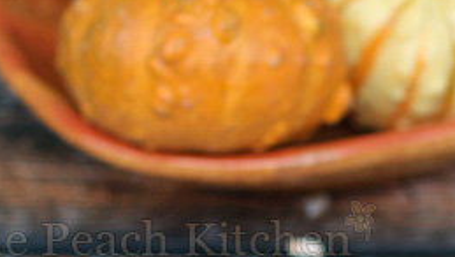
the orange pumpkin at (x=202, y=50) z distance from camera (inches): 23
